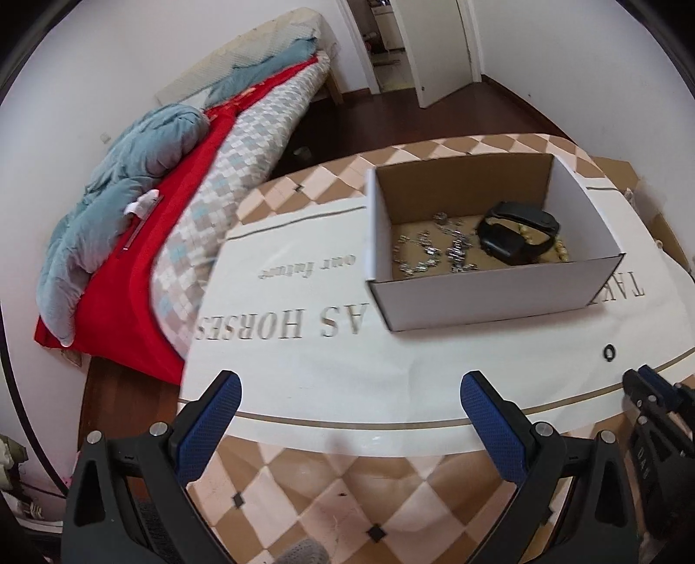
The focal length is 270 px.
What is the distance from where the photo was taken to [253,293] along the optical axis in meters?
0.279

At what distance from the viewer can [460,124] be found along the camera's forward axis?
1140mm

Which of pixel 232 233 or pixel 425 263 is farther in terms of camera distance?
pixel 232 233

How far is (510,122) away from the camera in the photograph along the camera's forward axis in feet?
3.474

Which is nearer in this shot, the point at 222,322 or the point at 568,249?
the point at 568,249

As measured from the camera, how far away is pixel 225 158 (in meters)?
0.512

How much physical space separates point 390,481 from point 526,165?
28.1 cm

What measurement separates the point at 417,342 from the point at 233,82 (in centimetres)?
209.1

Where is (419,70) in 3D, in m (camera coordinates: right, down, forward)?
(0.416, -1.339, 1.127)

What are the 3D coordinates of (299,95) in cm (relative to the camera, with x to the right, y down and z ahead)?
(-20.0, -78.4, 82.0)

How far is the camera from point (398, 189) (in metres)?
0.228

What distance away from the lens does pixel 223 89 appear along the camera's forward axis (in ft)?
4.381

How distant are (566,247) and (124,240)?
746 millimetres

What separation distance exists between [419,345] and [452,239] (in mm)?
108

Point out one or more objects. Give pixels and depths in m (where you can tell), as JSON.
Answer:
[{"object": "black watch", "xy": [516, 231]}, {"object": "white cardboard box", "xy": [491, 303], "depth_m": 0.163}, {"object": "bed", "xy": [182, 181], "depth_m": 0.450}]

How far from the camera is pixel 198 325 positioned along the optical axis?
0.282m

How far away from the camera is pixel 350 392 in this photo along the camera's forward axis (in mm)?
193

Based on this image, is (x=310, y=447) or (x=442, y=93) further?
(x=442, y=93)
